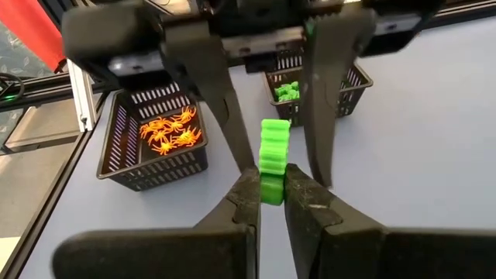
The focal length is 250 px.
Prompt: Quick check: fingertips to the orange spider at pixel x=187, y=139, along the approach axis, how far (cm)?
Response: roughly 20.3 cm

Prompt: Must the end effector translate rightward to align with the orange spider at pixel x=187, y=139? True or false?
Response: false

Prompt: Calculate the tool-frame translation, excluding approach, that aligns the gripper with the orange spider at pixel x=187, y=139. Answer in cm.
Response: 8.7 cm left, 5.9 cm down

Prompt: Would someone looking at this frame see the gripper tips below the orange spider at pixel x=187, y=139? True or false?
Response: true

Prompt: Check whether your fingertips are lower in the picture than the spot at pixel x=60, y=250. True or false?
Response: false

